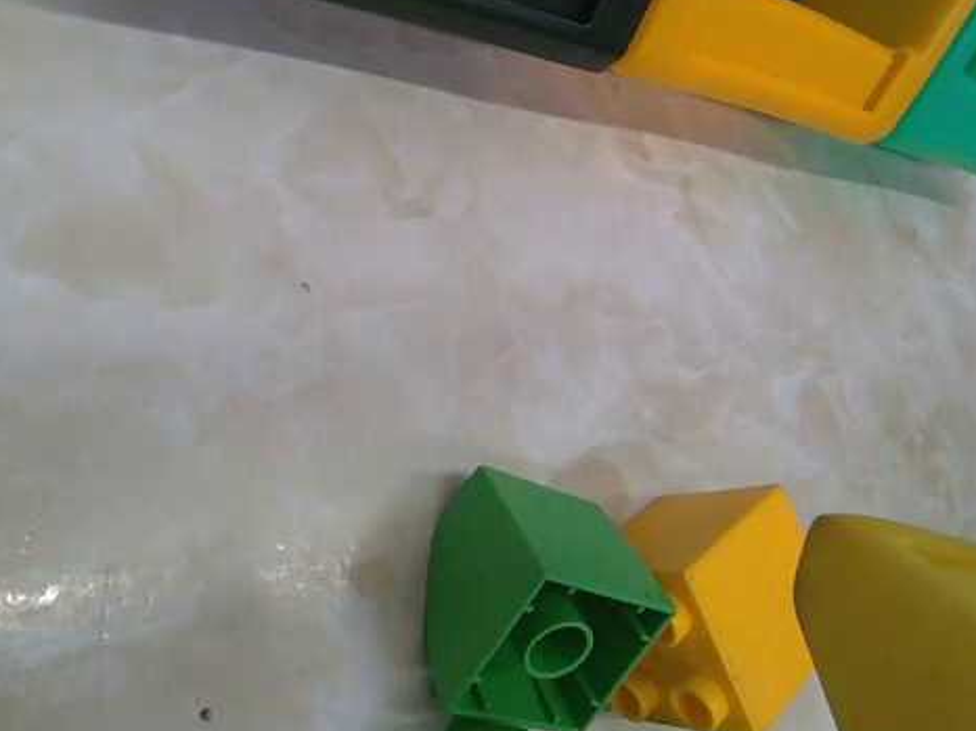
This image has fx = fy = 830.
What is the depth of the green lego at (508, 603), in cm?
14.4
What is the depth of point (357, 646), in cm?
14.3
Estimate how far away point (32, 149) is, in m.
0.14
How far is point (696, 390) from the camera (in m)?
0.21
